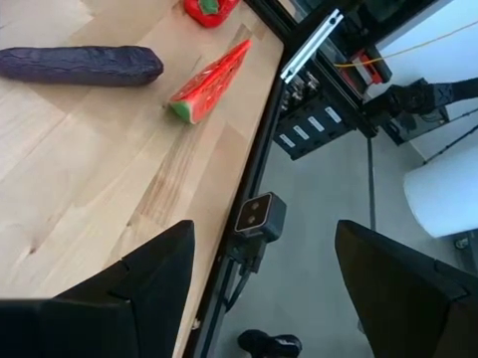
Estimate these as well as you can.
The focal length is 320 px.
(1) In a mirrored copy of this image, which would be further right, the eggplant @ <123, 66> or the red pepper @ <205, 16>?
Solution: The eggplant
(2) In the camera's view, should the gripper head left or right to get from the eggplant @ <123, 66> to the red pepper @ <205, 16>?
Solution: Right
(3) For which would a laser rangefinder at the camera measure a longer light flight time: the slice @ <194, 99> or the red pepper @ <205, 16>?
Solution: The red pepper
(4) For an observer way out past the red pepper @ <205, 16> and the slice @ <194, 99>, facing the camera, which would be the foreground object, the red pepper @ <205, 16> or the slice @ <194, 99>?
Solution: The red pepper
